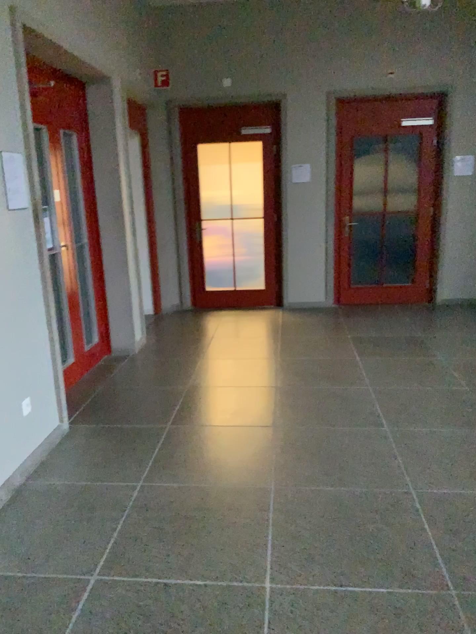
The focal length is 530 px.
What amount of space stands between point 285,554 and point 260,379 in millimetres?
2022

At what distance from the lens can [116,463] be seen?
116 inches

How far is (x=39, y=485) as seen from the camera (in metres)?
2.73

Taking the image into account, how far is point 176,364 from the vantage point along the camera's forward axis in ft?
15.0

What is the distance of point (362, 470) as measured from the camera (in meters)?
2.80

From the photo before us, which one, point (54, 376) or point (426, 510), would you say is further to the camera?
point (54, 376)

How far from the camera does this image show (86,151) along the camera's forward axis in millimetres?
4379

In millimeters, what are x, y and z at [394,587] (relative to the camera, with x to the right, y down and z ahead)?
(593, 1045, 1995)

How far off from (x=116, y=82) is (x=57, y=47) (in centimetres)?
124

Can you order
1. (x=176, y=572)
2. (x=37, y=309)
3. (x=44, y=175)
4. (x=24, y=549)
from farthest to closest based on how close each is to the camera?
(x=44, y=175), (x=37, y=309), (x=24, y=549), (x=176, y=572)

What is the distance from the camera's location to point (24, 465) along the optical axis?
284 cm

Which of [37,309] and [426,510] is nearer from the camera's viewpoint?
[426,510]

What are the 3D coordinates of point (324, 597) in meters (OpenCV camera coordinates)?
(0.32, 1.06, 1.96)

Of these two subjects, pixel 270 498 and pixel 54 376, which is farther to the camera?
pixel 54 376

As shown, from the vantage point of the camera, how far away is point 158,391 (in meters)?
3.97

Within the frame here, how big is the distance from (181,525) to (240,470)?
53 cm

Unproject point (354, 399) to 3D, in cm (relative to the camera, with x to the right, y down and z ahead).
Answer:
(82, 62, 371)

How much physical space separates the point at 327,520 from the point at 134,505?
916mm

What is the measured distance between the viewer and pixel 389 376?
411cm

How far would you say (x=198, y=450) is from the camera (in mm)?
3059

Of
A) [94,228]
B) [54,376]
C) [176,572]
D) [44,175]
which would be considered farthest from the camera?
[94,228]

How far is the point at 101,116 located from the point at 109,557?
353cm

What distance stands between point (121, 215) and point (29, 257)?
74.1 inches
